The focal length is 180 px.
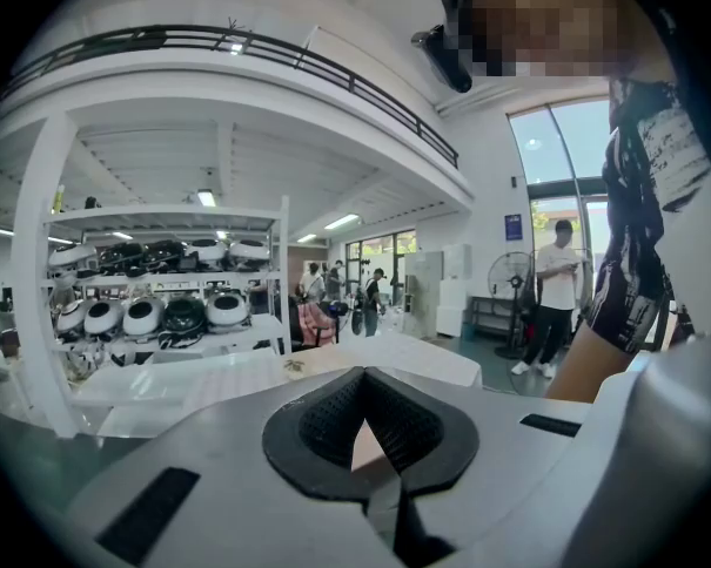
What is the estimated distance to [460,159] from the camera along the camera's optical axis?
9.895ft

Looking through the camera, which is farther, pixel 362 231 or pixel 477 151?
pixel 362 231

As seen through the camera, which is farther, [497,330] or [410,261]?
[410,261]

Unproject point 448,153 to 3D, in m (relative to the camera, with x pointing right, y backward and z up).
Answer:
(1.875, -2.858, 2.667)

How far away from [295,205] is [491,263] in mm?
4159

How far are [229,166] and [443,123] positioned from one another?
4.513 metres

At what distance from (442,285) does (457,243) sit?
3.270 feet

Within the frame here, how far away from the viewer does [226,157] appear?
1.580 metres

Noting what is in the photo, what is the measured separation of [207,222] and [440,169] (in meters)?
2.912

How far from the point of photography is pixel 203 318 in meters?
1.036

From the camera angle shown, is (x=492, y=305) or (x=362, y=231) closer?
(x=492, y=305)

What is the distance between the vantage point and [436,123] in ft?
9.354

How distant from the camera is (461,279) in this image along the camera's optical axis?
300.3cm

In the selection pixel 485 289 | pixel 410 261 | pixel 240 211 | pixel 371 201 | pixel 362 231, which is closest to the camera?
pixel 240 211

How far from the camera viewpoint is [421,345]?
0.995m

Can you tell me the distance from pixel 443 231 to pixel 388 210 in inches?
55.18

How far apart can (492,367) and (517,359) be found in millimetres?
504

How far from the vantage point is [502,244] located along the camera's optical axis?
103.30 inches

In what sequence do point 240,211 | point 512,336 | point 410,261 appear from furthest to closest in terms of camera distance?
point 410,261 > point 512,336 > point 240,211

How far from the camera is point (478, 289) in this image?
119.68 inches

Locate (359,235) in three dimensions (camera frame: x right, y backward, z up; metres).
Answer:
(0.113, -5.665, 1.594)

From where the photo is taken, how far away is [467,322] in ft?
9.616

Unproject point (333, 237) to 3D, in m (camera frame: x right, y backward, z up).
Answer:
(-0.757, -5.868, 1.571)
